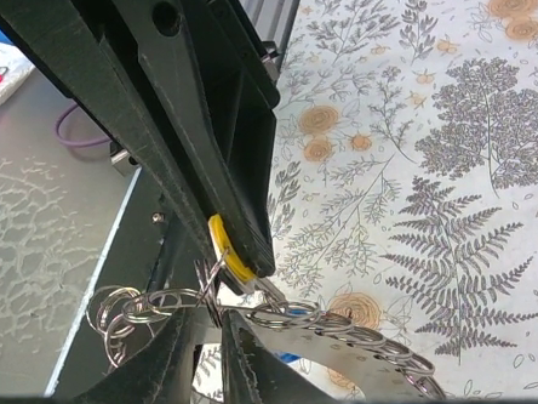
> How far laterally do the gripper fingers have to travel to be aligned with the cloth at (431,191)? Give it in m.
right: 0.182 metres
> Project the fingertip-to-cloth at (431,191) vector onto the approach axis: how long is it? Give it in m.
approximately 0.210 metres
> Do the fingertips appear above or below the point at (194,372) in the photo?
above
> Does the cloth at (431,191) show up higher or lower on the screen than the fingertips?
higher
